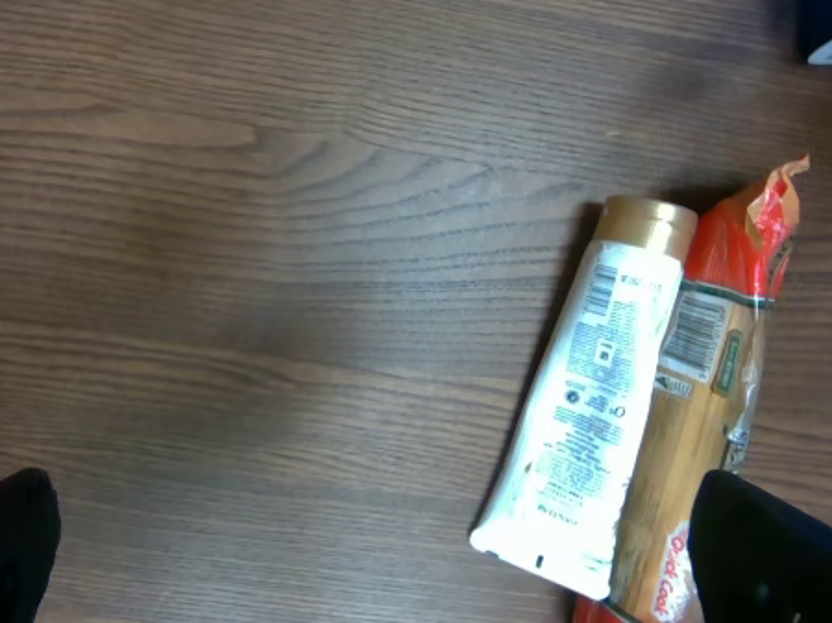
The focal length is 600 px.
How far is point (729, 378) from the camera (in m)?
0.300
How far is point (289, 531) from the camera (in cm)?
34.2
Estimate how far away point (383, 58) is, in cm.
32.9
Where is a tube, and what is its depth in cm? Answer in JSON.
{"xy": [544, 527], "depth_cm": 32.9}
